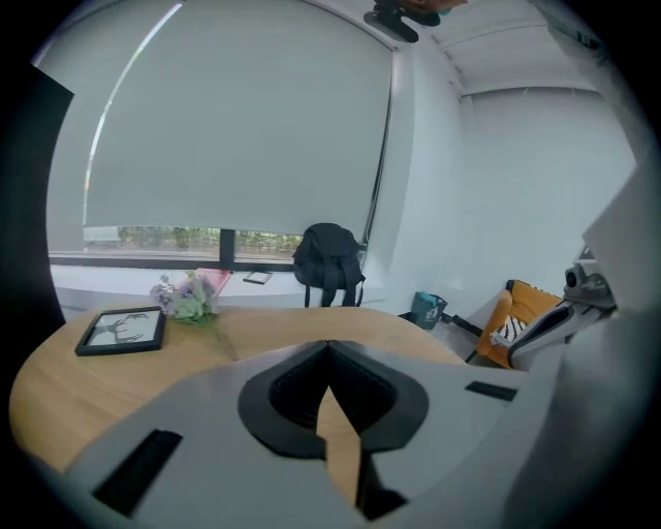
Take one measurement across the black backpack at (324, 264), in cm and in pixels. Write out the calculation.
True span ≈ 37.0 cm
Edges: (292, 265), (359, 264)
Span in the image = √((359 − 292)² + (265 − 264)²) = 67 px
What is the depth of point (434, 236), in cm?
114.5
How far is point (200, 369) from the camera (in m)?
0.18
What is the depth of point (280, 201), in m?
0.75
